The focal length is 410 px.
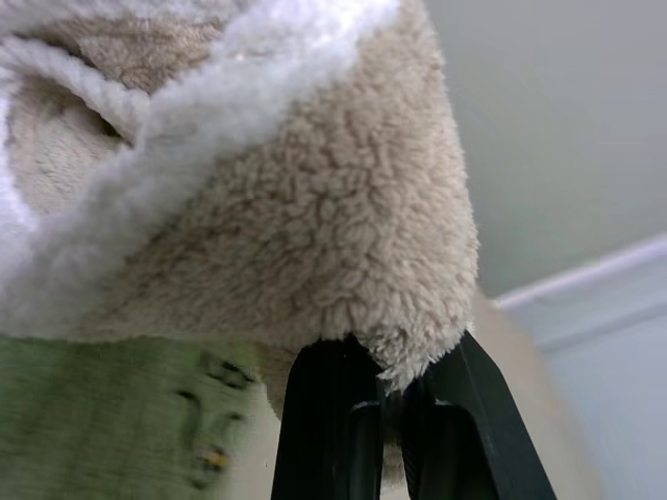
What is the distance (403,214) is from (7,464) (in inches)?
5.15

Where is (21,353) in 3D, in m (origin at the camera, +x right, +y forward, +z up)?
(-0.100, 0.129, -0.033)

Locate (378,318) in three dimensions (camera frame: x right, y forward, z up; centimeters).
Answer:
(0.7, 6.1, -1.0)

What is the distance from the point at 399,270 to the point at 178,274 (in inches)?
1.36

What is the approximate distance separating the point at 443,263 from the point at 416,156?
17mm

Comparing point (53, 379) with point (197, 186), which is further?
point (53, 379)

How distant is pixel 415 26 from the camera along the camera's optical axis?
0.065 meters

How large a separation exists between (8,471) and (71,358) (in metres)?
0.037

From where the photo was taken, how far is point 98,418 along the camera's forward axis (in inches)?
5.37

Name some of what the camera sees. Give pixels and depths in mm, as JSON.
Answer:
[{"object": "towel", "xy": [312, 228], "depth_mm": 59}, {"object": "green cloth", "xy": [105, 436], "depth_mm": 136}]

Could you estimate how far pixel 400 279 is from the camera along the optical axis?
6.2cm

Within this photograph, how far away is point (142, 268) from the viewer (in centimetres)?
6.4

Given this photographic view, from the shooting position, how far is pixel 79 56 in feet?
0.294

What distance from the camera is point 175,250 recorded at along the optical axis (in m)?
0.062

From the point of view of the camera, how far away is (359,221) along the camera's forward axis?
0.193ft

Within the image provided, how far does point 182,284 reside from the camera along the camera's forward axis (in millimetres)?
66
